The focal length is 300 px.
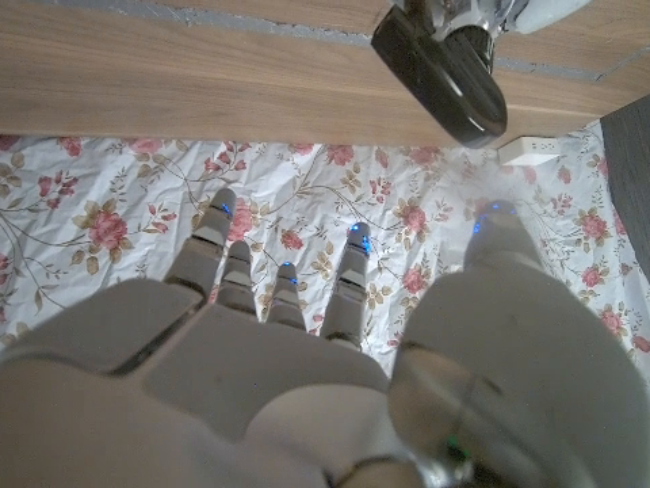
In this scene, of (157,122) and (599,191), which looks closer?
(157,122)

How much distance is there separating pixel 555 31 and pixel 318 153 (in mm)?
412

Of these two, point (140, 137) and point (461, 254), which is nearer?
point (140, 137)

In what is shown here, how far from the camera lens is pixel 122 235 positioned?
50.3 centimetres

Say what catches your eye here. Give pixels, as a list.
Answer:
- black cap [443, 73]

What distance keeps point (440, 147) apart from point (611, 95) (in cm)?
33.8

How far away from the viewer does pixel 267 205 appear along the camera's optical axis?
1.943 feet

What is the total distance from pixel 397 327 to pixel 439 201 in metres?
0.282

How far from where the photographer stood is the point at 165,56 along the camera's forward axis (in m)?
0.370

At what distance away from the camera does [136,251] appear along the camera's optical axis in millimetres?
505

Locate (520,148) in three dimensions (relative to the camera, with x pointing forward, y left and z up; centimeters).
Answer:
(77.5, -49.9, 22.4)

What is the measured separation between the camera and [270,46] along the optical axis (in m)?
0.382

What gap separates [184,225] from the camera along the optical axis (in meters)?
0.535

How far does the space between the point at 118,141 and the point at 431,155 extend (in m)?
0.645

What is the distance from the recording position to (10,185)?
469 millimetres

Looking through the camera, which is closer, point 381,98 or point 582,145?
point 381,98

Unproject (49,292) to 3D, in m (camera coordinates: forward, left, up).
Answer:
(0.461, 0.418, -0.068)

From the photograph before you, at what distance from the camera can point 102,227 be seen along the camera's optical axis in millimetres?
497
